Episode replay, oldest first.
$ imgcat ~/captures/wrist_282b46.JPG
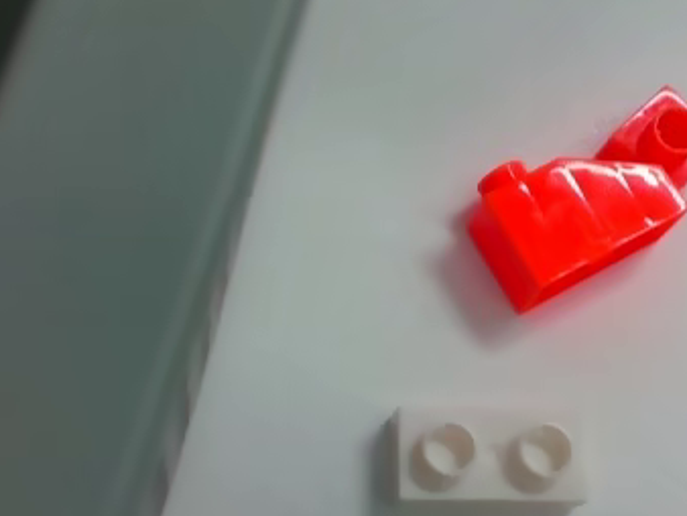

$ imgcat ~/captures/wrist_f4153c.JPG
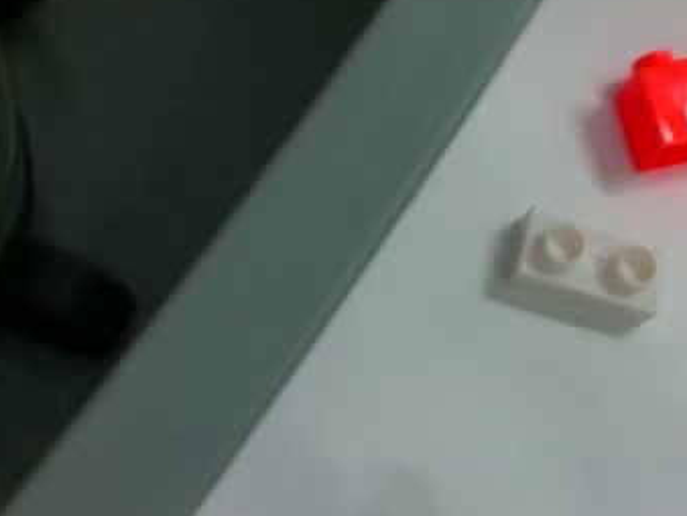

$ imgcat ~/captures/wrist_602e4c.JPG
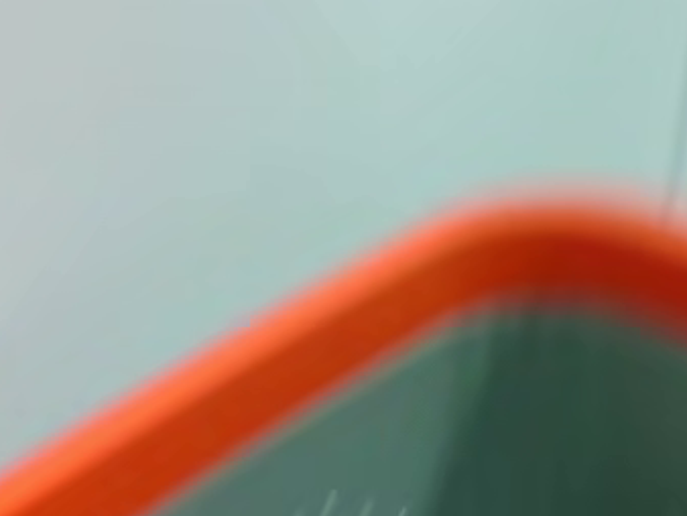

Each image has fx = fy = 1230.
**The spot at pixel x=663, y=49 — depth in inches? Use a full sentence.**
From the viewpoint of this photo, the spot at pixel x=663, y=49 is 18.9 inches away.

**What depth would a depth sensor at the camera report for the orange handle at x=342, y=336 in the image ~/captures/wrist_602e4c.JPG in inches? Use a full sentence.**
Looking through the camera, the orange handle at x=342, y=336 in the image ~/captures/wrist_602e4c.JPG is about 10.5 inches away.

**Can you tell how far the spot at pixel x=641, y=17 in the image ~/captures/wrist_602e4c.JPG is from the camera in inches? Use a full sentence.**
From the lens, the spot at pixel x=641, y=17 in the image ~/captures/wrist_602e4c.JPG is about 18.1 inches away.

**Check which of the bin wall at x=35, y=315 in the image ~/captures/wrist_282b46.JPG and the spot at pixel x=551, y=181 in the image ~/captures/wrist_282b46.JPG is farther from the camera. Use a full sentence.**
Looking at the bin wall at x=35, y=315 in the image ~/captures/wrist_282b46.JPG and the spot at pixel x=551, y=181 in the image ~/captures/wrist_282b46.JPG, the one further back is the spot at pixel x=551, y=181 in the image ~/captures/wrist_282b46.JPG.

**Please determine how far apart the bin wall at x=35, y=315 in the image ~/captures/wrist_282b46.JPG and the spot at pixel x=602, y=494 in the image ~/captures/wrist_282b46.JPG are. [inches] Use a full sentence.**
Between the bin wall at x=35, y=315 in the image ~/captures/wrist_282b46.JPG and the spot at pixel x=602, y=494 in the image ~/captures/wrist_282b46.JPG, the distance is 6.9 inches.

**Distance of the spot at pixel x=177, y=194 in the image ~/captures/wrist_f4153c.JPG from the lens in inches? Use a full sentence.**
Judging by eye, the spot at pixel x=177, y=194 in the image ~/captures/wrist_f4153c.JPG is 10.0 inches from the camera.

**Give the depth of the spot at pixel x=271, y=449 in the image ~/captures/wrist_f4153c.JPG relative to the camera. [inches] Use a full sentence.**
The depth of the spot at pixel x=271, y=449 in the image ~/captures/wrist_f4153c.JPG is 9.7 inches.

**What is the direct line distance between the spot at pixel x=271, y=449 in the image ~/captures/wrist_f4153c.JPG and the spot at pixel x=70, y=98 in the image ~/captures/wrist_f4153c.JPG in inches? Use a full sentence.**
The spot at pixel x=70, y=98 in the image ~/captures/wrist_f4153c.JPG lies at a distance from the spot at pixel x=271, y=449 in the image ~/captures/wrist_f4153c.JPG of about 3.3 inches.

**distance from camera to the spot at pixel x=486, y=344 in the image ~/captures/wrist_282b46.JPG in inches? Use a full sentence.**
The estimated depth of the spot at pixel x=486, y=344 in the image ~/captures/wrist_282b46.JPG from the camera is 8.6 inches.

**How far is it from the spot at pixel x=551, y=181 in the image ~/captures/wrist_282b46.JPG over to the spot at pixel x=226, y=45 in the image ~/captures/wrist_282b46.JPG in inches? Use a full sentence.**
Going straight from the spot at pixel x=551, y=181 in the image ~/captures/wrist_282b46.JPG to the spot at pixel x=226, y=45 in the image ~/captures/wrist_282b46.JPG covers 6.5 inches.

